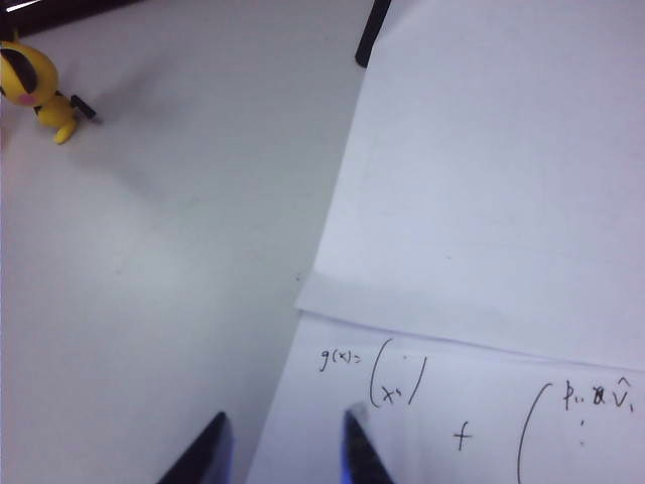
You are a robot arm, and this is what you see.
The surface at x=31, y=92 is 3.1 centimeters above the table.
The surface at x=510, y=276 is 0.0 centimeters above the table.
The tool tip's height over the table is 4.9 centimeters.
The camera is 14.5 centimeters above the table.
